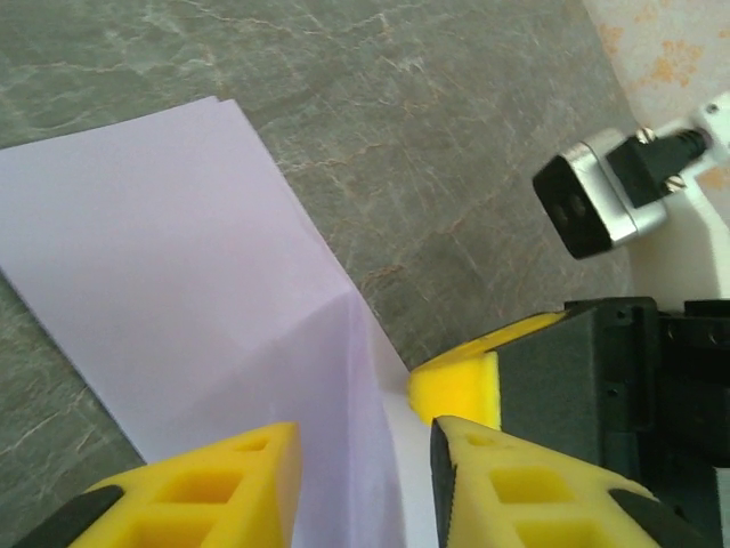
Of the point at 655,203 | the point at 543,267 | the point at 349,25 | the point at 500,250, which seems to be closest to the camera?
the point at 655,203

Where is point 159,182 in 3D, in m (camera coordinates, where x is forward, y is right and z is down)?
(0.152, -0.068, -0.032)

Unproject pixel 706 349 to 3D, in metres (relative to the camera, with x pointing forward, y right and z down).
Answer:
(0.131, 0.102, 0.022)

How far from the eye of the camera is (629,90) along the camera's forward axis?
1.858ft

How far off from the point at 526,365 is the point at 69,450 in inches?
5.26

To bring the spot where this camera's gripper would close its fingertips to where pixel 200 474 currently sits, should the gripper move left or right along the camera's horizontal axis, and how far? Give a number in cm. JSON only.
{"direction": "left", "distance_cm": 2.7}

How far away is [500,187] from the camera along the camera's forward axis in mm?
279

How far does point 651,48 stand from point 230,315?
2.050 ft

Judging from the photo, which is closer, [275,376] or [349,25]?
[275,376]

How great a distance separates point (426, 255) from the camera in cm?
22.1

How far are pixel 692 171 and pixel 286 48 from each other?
0.561 ft

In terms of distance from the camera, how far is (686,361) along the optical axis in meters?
0.14

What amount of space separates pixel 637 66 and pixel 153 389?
65.5cm

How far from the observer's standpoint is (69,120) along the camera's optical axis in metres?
0.14

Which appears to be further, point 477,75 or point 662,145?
point 477,75

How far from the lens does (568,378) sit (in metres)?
0.14

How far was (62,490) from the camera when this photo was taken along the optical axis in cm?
11.4

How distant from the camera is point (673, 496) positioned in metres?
0.13

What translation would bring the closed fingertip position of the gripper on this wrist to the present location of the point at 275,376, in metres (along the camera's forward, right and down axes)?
(0.063, -0.031, 0.001)

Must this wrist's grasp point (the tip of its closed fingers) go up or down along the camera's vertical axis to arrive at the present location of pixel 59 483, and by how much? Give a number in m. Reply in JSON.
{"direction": "down", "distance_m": 0.019}

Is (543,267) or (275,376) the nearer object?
(275,376)

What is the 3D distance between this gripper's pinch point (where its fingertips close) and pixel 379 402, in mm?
87

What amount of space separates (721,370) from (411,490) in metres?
0.11

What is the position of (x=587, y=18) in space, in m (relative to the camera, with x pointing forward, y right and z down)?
(0.489, 0.252, -0.282)

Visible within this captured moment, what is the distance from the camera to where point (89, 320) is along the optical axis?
0.420 ft

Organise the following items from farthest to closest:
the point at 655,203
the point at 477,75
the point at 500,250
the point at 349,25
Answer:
the point at 477,75 > the point at 500,250 > the point at 349,25 > the point at 655,203
